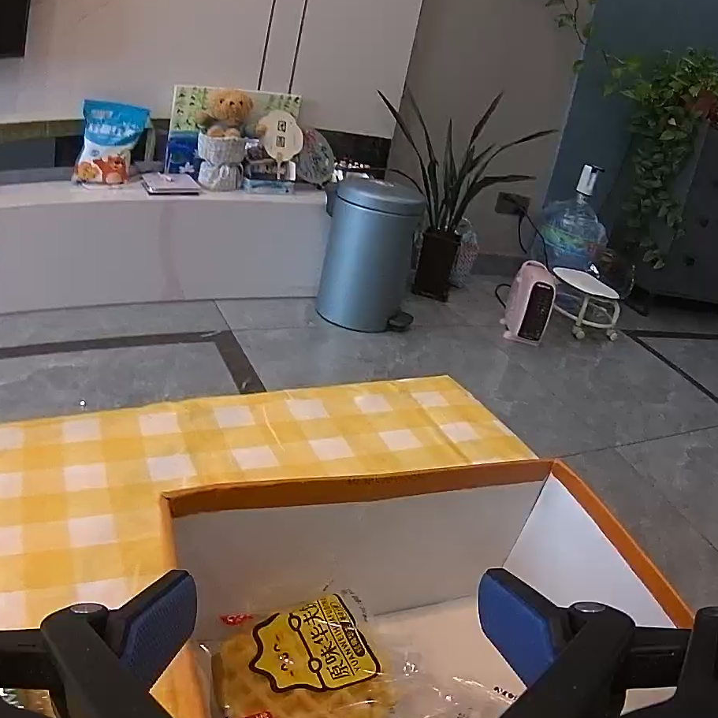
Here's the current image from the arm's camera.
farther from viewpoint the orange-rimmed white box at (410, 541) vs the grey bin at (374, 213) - The grey bin.
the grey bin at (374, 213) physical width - 23 centimeters.
